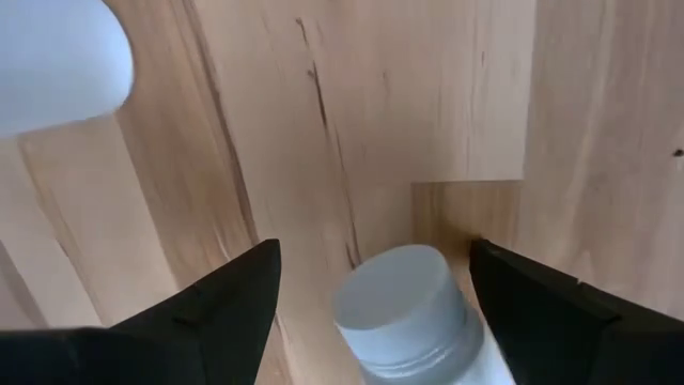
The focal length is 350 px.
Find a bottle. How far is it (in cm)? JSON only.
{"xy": [417, 335], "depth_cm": 8.8}
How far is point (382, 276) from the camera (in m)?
0.104
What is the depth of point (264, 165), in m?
0.120
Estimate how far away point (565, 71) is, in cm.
9.0
